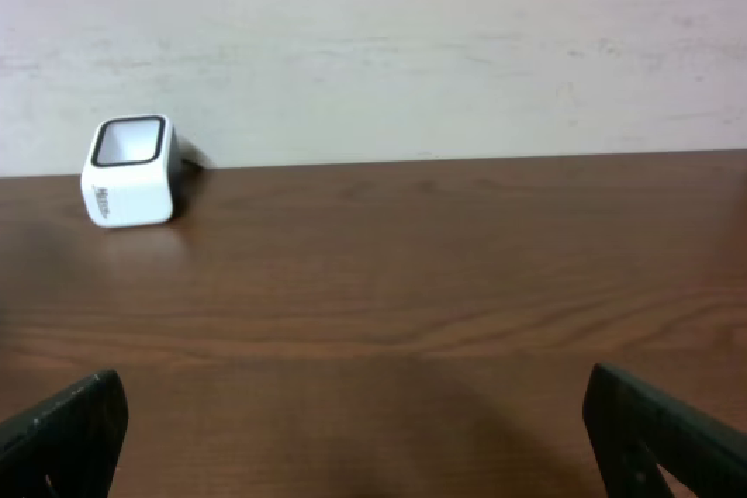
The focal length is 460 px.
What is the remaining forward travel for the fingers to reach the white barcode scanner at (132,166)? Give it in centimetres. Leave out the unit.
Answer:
38.6
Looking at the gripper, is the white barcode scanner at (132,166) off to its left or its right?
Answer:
left
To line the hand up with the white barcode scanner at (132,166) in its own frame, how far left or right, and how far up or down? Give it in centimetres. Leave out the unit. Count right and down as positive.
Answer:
(-22.6, 5.2)
